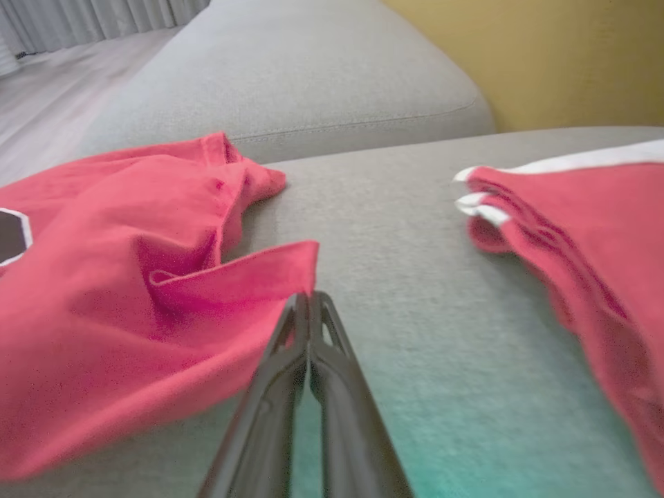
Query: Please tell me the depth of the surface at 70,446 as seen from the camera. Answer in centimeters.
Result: About 8.8 cm
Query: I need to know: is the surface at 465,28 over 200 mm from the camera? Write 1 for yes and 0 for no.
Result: 1
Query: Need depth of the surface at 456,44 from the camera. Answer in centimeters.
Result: About 60.6 cm
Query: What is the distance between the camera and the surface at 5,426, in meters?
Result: About 0.085 m
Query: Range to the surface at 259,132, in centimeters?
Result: About 40.3 cm
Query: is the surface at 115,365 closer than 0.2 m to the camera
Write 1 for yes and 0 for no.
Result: 1
